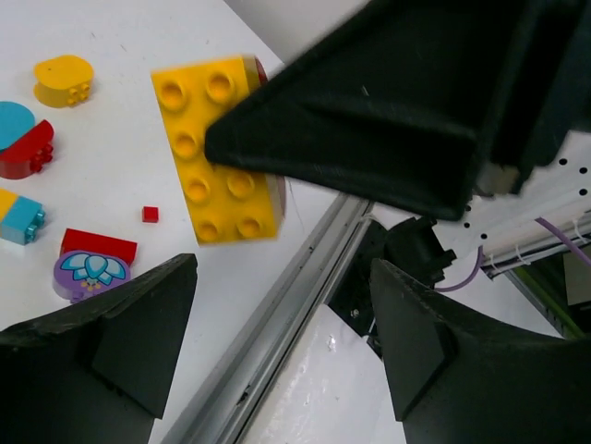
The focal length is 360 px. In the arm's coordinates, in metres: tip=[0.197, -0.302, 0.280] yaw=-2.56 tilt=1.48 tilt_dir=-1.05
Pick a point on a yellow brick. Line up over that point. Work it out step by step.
Yellow brick: pixel (233, 203)
Spot straight below the gripper: (280, 265)
Offset right in the image: about -0.031 m
Offset up in the image: about 0.006 m
Image right, in the arm's axes = (cos(yaw), sin(yaw)) = (cos(-2.56), sin(-2.56)) = (-0.836, -0.549)
Image up, in the arm's axes = (-sin(yaw), cos(yaw)) = (0.549, -0.836)
Move = offset right * image right + offset up * image up = -0.031 * (-0.836, -0.549) + 0.006 * (0.549, -0.836) = (0.029, 0.012) m
New position = tip + move = (0.197, -0.302) + (0.029, 0.012) = (0.226, -0.290) m
Length of the move = sqrt(0.029^2 + 0.012^2) = 0.031 m
Lined up to begin with (within 0.02 m)? 0.031 >= 0.02, so no
